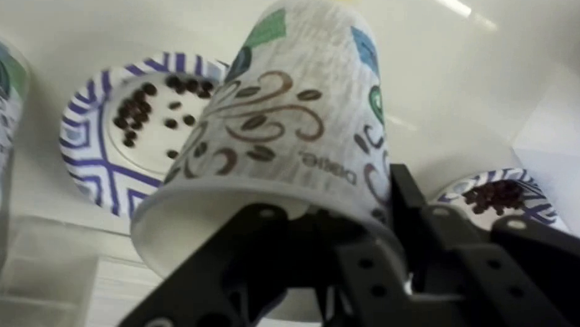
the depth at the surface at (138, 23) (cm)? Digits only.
29.2
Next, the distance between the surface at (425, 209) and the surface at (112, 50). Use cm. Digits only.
24.7
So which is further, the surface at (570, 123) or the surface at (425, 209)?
surface at (570, 123)
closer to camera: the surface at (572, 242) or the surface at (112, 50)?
surface at (572, 242)
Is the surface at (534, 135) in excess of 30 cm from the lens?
yes
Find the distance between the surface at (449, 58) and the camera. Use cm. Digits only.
34.8
